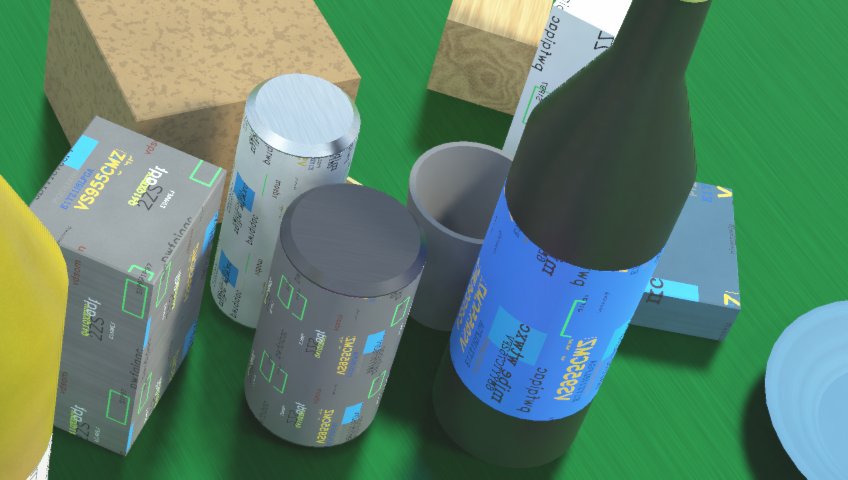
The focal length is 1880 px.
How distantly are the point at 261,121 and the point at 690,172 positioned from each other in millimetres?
193

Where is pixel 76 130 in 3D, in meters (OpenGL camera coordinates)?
(-0.180, 0.057, -0.975)

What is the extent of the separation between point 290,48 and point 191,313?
0.148 m

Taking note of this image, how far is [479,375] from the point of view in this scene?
878 millimetres

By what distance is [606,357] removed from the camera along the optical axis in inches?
34.12

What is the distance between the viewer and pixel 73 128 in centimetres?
97.9

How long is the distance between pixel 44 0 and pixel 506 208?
0.366 metres

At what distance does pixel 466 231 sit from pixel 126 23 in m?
0.203

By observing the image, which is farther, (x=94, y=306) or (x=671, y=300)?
(x=671, y=300)

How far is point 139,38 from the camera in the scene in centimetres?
92.3

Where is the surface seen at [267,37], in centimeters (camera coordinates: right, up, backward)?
(-7.8, 10.1, -94.3)

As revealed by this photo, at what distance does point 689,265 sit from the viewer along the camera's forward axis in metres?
0.989

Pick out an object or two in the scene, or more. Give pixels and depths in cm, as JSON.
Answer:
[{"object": "can", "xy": [333, 313], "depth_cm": 81.8}]

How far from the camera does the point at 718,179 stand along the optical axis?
1079 mm

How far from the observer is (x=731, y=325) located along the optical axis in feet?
3.238

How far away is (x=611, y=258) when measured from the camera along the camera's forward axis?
31.46 inches

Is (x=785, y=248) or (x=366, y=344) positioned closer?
(x=366, y=344)

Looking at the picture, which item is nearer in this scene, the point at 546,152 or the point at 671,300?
the point at 546,152
